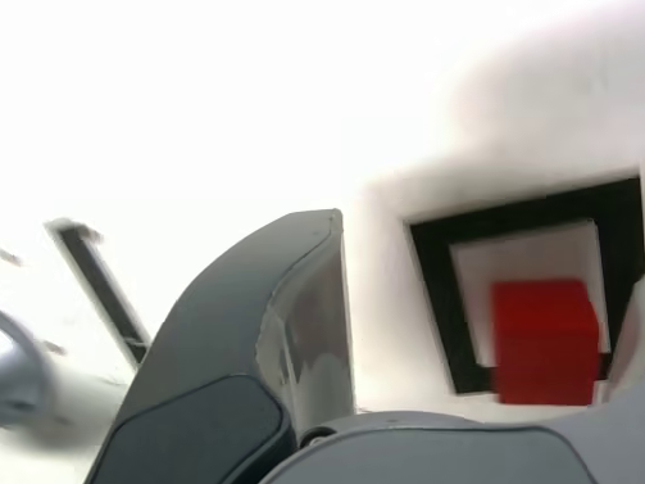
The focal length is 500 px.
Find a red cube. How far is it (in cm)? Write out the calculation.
Location: (544, 324)
Endpoints: (543, 281), (547, 403)
Size in pixels = √((547 - 543)² + (403 - 281)²) = 122 px
Real size ≈ 5.4 cm
Distance = focal length · real size / size in pixels = 500 · 5.4 / 122 = 22.1 cm
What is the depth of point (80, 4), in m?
0.215
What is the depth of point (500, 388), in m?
0.220
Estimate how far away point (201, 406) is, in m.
0.071
